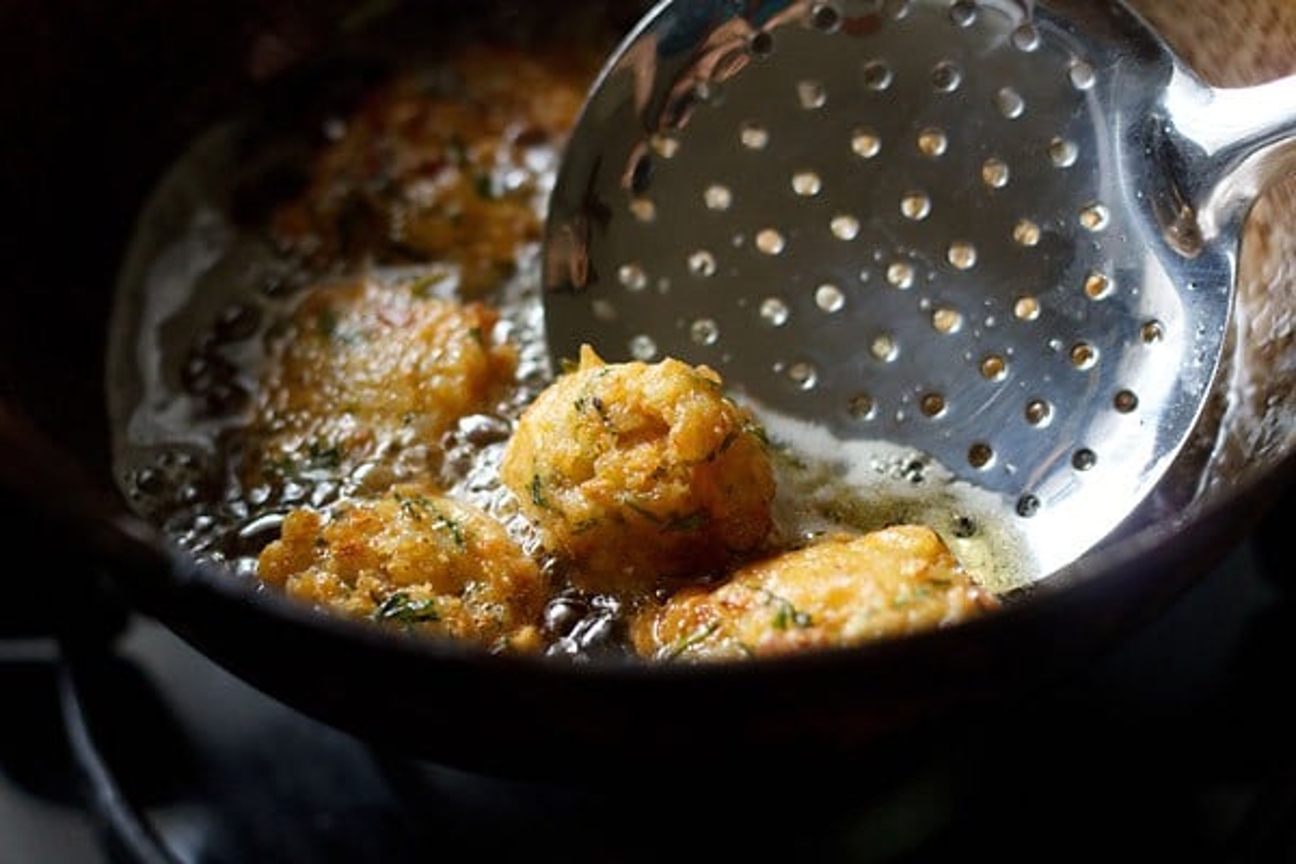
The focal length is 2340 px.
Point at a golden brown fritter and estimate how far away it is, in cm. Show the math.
Pixel: (817, 599)
Opposite edges: (631, 633), (964, 573)
Span in the image = √((964 - 631)² + (633 - 573)²) = 338 px
Physical span ≈ 5.3 cm
Depth = focal length · physical span / span in the image = 2340 · 5.3 / 338 = 36.7 cm
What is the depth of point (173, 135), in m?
0.48
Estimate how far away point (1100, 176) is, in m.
0.41
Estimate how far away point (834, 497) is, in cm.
41.5
